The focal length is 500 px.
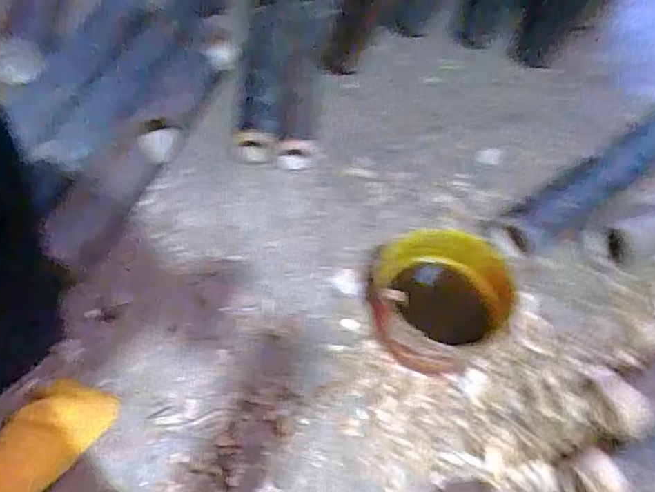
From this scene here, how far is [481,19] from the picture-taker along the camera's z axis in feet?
2.65

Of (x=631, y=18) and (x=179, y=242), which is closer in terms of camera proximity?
(x=179, y=242)

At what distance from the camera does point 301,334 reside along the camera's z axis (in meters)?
0.62

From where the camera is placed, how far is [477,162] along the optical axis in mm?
765

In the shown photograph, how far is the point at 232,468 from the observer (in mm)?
534

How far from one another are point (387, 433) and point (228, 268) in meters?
0.29

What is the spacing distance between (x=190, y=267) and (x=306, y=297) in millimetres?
159

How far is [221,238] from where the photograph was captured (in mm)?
690

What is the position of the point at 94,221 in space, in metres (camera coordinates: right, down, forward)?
(-0.311, -0.033, 0.676)

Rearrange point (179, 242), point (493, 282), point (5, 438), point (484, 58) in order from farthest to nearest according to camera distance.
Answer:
point (484, 58) > point (179, 242) > point (493, 282) > point (5, 438)

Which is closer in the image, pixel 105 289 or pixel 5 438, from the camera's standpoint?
pixel 5 438

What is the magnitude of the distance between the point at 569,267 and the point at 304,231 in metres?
0.35

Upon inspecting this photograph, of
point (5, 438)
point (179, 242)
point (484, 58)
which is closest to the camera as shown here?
point (5, 438)

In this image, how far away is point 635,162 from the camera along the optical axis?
0.69 metres

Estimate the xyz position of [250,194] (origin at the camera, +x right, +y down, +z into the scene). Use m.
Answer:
(-0.112, -0.075, 0.730)

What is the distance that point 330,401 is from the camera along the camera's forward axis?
1.875ft

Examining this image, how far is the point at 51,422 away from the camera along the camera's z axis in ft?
1.75

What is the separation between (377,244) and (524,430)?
284 mm

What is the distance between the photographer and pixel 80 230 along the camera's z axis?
26.09 inches

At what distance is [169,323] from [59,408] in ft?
0.47

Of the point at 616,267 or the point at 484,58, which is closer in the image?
the point at 616,267

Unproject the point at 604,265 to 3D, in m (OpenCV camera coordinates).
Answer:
(0.363, 0.025, 0.648)

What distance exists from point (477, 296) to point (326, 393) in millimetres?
223
